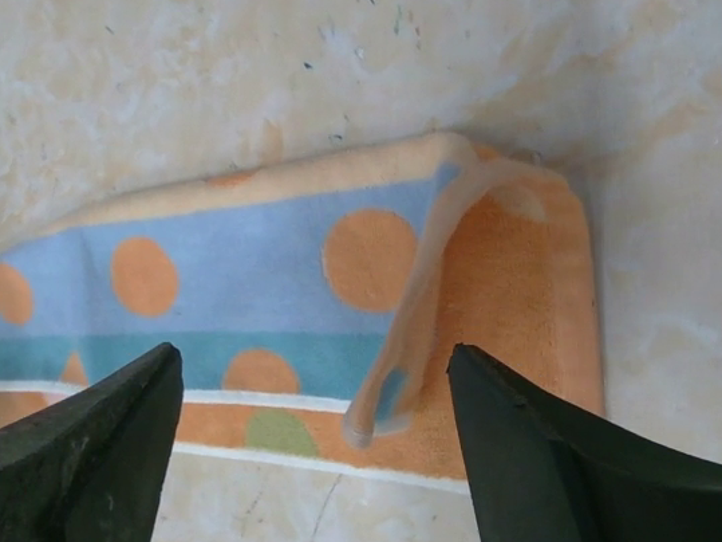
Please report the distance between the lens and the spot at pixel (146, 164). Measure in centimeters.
30.3 cm
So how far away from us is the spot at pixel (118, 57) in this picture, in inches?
12.0 in
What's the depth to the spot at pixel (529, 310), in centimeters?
21.5 cm
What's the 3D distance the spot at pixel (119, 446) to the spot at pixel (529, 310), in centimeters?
15.6 cm
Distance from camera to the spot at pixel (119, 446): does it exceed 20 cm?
no
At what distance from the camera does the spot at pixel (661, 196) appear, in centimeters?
19.2 cm
